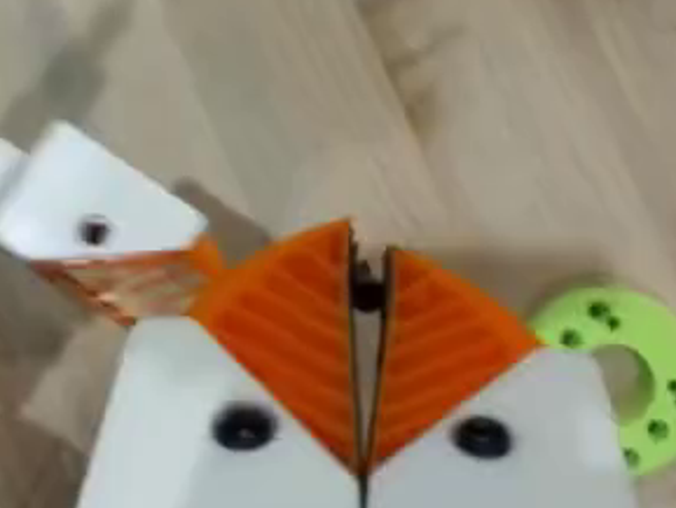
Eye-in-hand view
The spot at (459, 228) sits 0.428 m from the camera.
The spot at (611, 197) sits 0.428 m from the camera.
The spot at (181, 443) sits 0.131 m from the camera.
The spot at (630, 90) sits 0.428 m from the camera.
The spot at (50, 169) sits 0.250 m from the camera.
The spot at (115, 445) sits 0.130 m from the camera.
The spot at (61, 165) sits 0.251 m from the camera.
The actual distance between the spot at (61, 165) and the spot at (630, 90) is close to 0.295 m.
